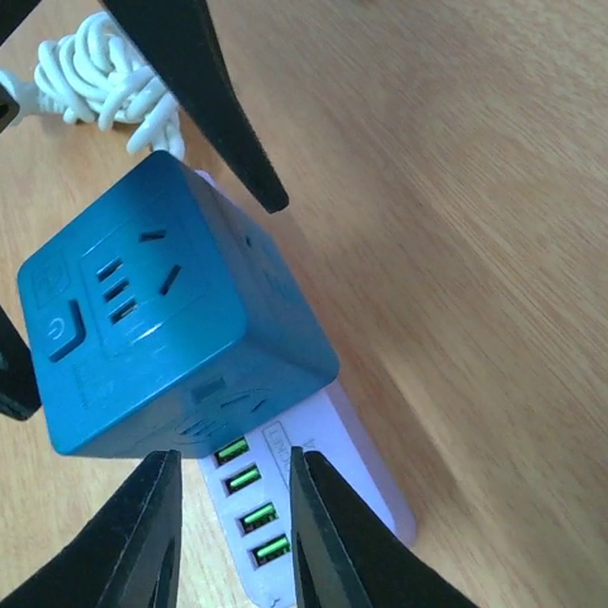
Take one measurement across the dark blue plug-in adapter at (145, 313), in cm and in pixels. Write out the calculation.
Physical span ~ 7.9 cm
Opposite edges: (86, 209), (220, 444)
Apparent span = sqrt((220 - 86)**2 + (444 - 209)**2) = 271 px
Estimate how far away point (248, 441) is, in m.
0.157
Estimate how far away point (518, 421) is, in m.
0.152
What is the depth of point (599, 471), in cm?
13.9
